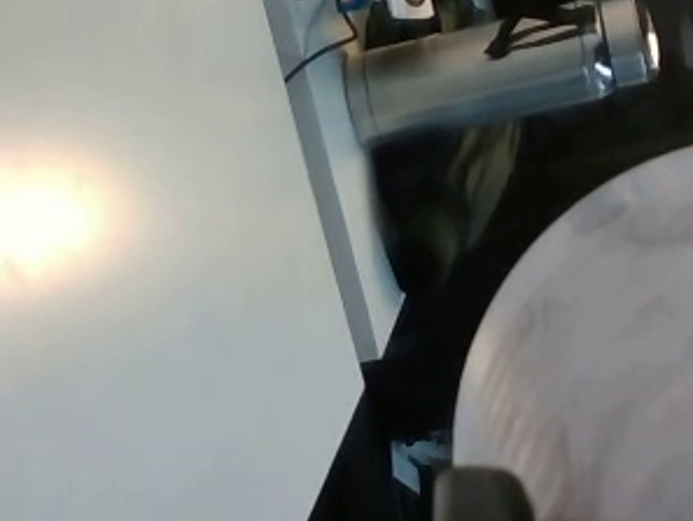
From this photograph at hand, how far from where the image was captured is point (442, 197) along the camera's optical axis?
109.9 cm

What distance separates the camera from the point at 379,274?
1.070m

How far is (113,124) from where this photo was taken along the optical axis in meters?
0.694

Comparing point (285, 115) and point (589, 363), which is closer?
point (589, 363)

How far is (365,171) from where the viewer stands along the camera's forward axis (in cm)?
107.8

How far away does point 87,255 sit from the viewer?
0.637 m

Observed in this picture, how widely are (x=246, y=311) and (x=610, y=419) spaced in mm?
712

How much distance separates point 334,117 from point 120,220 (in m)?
0.374

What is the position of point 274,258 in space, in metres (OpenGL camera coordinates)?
(-0.046, 0.001, -0.891)

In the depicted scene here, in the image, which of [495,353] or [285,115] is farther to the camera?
[285,115]

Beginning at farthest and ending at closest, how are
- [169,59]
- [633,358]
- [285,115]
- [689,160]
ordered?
[285,115], [169,59], [689,160], [633,358]

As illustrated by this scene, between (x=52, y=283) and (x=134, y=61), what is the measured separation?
179mm

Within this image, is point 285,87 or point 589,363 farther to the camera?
point 285,87

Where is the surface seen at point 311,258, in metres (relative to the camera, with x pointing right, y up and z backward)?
(-0.024, 0.002, -0.967)

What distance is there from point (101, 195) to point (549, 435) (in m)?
0.556

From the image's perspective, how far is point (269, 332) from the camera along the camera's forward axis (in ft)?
2.799

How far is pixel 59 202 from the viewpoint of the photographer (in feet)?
2.042

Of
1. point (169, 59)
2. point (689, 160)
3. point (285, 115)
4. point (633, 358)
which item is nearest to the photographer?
point (633, 358)

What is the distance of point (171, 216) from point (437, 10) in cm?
46.5

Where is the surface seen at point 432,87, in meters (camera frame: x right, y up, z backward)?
(0.064, 0.129, -1.044)

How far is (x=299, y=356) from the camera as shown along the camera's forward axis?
0.903 meters

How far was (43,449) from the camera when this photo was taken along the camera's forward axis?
56.5cm

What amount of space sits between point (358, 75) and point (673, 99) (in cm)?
92.4
